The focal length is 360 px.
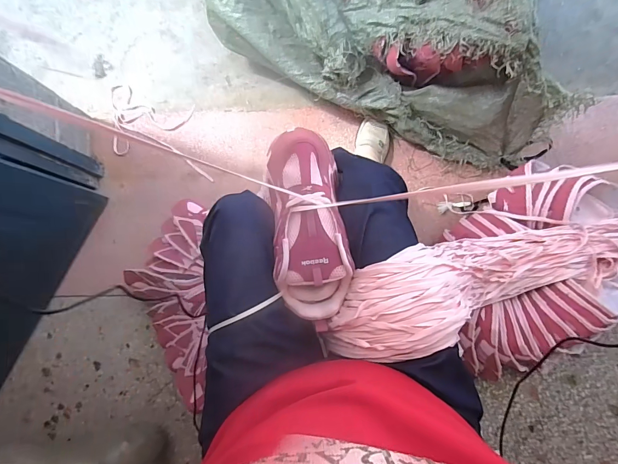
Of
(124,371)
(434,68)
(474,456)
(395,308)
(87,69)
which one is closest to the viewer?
(474,456)

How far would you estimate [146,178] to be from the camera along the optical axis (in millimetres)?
988

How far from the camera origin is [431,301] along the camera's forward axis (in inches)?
17.40

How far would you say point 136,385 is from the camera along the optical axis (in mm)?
915

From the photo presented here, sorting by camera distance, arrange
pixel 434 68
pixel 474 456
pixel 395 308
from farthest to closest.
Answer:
pixel 434 68, pixel 395 308, pixel 474 456

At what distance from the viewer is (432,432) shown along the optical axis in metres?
0.274

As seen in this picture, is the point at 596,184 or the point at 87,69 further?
the point at 87,69

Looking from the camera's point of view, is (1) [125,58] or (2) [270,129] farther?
(1) [125,58]

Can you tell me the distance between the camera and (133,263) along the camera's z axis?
0.961 meters

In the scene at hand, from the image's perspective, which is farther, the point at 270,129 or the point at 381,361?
the point at 270,129

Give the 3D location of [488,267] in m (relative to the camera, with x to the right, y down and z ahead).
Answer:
(0.334, 0.066, 0.661)

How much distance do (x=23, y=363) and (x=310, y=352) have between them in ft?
2.973

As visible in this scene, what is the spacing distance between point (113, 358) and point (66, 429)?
0.216m

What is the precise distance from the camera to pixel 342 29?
78.6cm

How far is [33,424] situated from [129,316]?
0.373 m

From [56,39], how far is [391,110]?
1.108 metres

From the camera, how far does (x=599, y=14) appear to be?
112.9 cm

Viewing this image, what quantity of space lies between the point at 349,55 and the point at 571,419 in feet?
3.403

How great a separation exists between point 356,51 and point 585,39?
0.821 meters

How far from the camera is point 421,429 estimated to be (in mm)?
277

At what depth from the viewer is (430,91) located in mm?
845

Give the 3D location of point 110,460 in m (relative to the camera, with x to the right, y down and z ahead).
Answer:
(-0.408, 0.470, 0.731)

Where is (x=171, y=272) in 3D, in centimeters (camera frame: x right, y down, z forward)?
(-31.1, 9.1, 80.9)
